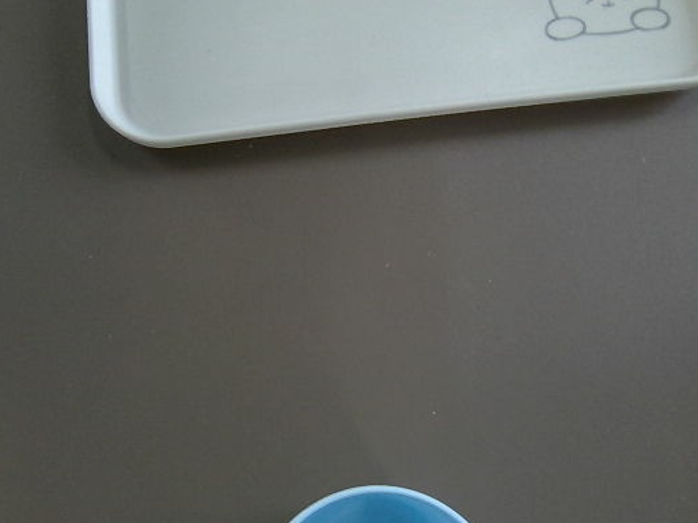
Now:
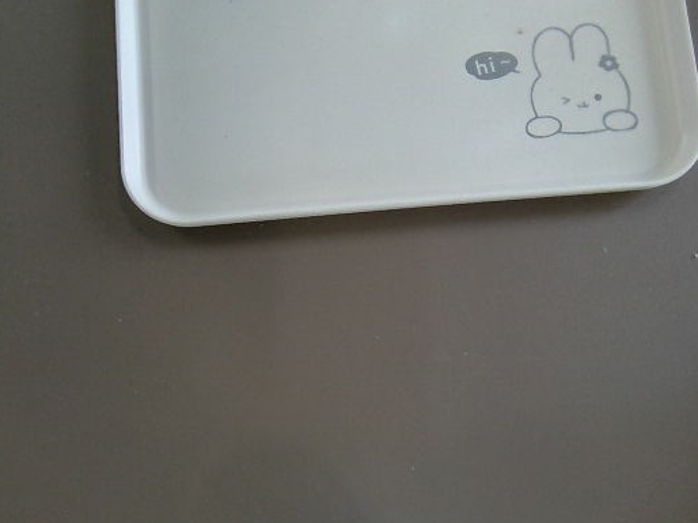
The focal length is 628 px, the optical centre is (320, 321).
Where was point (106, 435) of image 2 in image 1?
[78, 388]
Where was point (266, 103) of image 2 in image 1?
[254, 14]
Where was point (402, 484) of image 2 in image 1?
[425, 431]
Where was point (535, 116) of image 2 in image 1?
[555, 17]
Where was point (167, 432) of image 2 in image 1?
[149, 382]
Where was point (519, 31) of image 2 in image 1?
out of view
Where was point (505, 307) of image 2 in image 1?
[535, 226]
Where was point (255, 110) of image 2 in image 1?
[242, 21]
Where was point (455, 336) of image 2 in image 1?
[479, 260]
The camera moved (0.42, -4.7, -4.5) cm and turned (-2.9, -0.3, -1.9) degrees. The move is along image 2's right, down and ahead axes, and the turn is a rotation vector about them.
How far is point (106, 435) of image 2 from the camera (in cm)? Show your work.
Same point in image 1: (78, 388)
Lens distortion: small
With the camera's turn undone = (78, 388) rotated by (2.9, 0.3, 1.9) degrees = (81, 348)
Parallax in y = 348 - 435 = -87 px
Pixels from centre = 348 - 321 = 27 px
Depth = (focal length · move down - pixels from centre · move ahead) / parallax = (628 · (-4.7) - 27 · (-4.5)) / (-87) = (-2951.6 - (-121.5)) / (-87) = -2830.1 / (-87) = 32.5 cm
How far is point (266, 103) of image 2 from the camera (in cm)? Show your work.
Same point in image 1: (254, 14)
Lens distortion: small
With the camera's turn undone = (254, 14) rotated by (2.9, 0.3, 1.9) degrees = (267, -28)
Parallax in y = -28 - 103 = -131 px
Pixels from centre = -28 - 321 = -349 px
Depth = (focal length · move down - pixels from centre · move ahead) / parallax = (628 · (-4.7) - (-349) · (-4.5)) / (-131) = (-2951.6 - 1570.5) / (-131) = -4522.1 / (-131) = 34.5 cm
